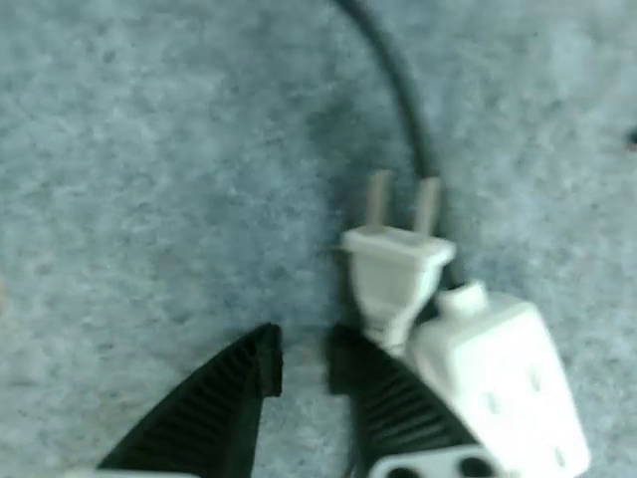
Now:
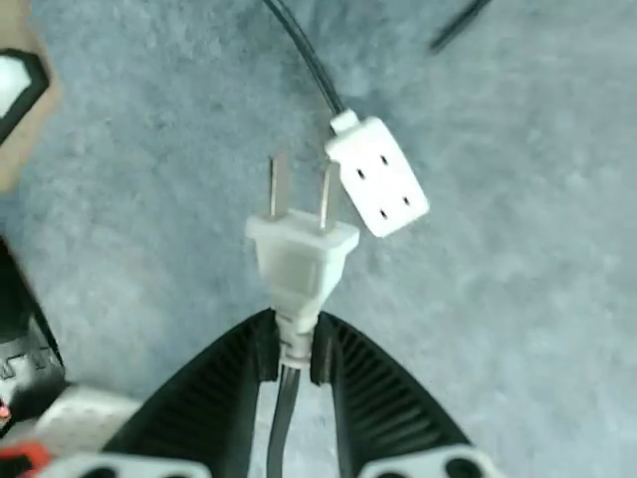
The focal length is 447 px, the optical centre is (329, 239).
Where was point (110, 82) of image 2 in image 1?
[86, 243]
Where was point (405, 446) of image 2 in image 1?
on the gripper
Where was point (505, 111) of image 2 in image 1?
out of view
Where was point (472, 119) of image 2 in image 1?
out of view
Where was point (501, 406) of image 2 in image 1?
out of view
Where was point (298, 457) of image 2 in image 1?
out of view
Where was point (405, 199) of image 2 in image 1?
moved
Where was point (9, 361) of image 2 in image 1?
out of view
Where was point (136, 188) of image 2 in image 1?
hidden
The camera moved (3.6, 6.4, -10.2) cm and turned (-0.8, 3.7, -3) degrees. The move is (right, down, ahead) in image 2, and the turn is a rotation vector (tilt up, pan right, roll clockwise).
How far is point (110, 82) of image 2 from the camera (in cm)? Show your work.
In image 1: (86, 243)
Lens distortion: small
Corrected for the turn = (86, 243) rotated by (0.8, -3.7, 3) degrees = (47, 223)
Shift in y = 223 - 82 = 141 px
Pixels from centre = 223 - 239 = -16 px
Depth = (focal length · move down - pixels from centre · move ahead) / shift = (447 · 6.4 - (-16) · (-10.2)) / 141 = (2860.8 - 163.2) / 141 = 2697.6 / 141 = 19.1 cm
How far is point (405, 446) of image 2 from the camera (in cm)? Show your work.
In image 1: it moves with the camera, so can't triangulate
Depth by eye ≈ 8.2 cm
